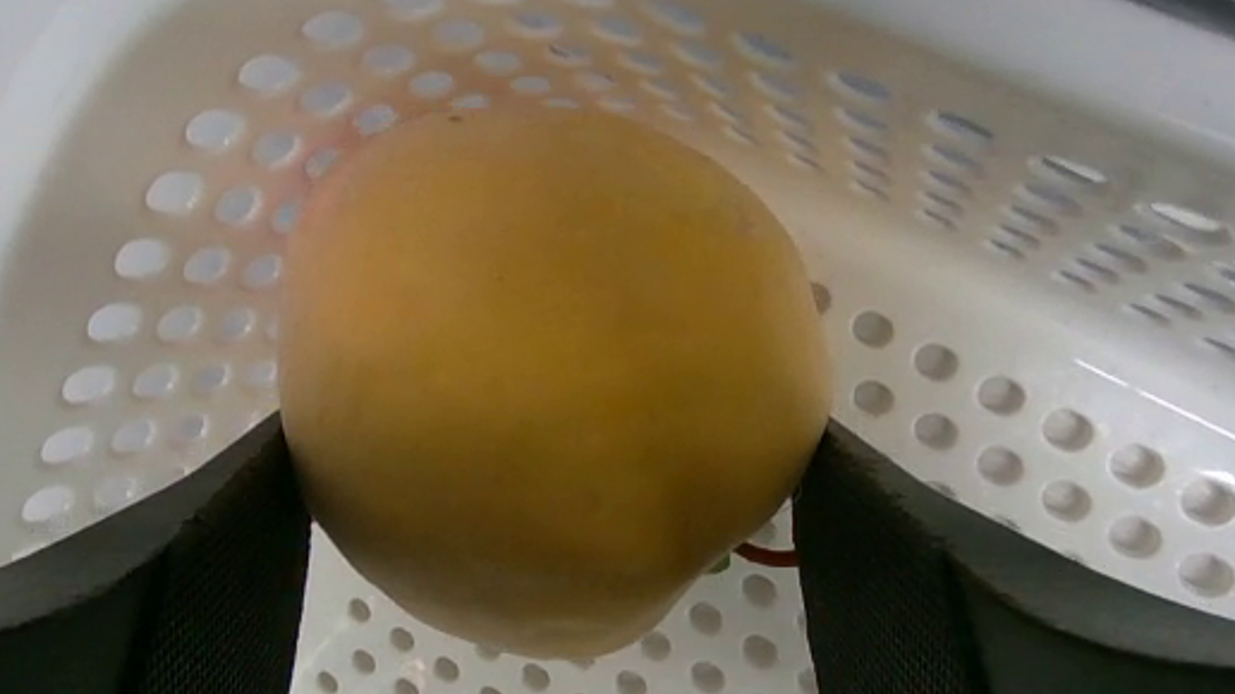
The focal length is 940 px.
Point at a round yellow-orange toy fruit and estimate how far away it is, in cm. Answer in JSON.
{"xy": [556, 369], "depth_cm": 10.7}
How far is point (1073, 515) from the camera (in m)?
0.155
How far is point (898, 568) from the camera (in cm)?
10.1
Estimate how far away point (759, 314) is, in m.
0.115
